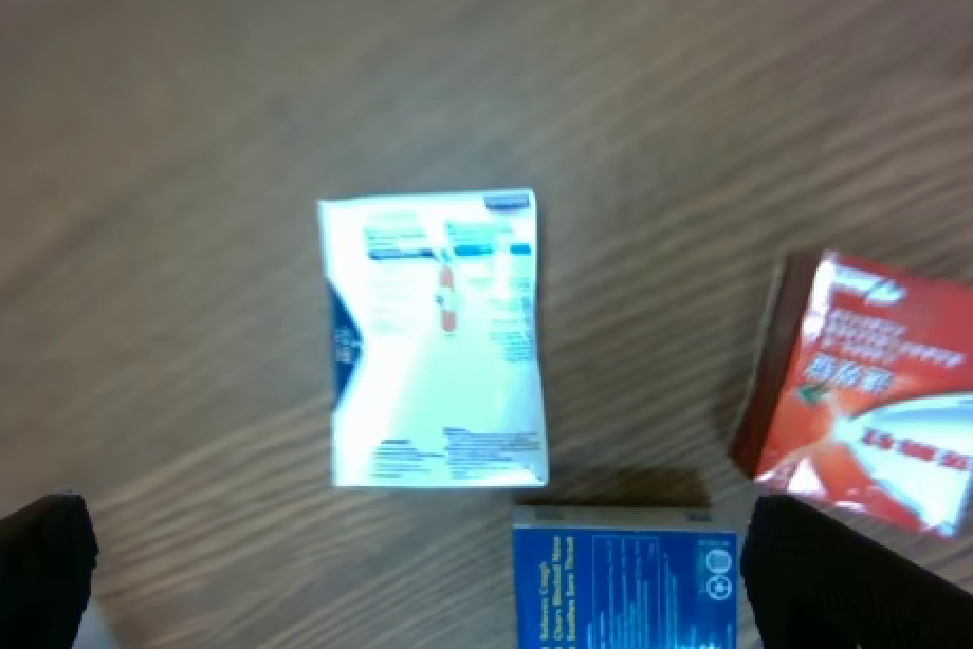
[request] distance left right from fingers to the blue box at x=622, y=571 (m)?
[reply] Right: 0.078 meters.
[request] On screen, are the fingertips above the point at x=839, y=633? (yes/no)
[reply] Yes.
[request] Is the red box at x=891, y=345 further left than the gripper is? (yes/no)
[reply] No.
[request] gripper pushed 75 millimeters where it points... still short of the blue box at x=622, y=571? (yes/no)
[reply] Yes.
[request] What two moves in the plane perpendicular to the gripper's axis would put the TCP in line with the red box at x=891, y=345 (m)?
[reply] Right: 0.169 meters / down: 0.048 meters.
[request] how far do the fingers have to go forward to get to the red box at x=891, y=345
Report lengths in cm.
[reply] Roughly 13.8 centimeters.
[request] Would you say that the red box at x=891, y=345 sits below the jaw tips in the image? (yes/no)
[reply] No.
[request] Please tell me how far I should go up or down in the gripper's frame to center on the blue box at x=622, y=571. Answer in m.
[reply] Down: 0.130 meters.
